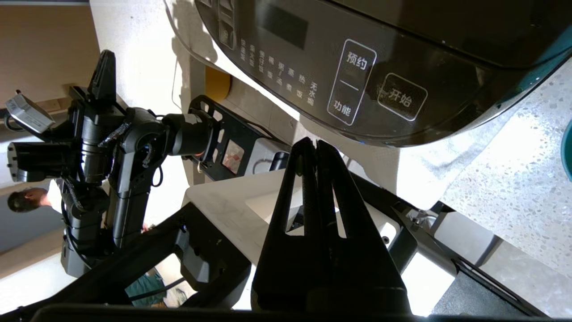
Locate the control panel with one point. (Use 'None' if it's out of view.) (x=357, y=80)
What distance separates the spot at pixel (x=247, y=237) from the camera, in inches? It's about 10.0 in away.
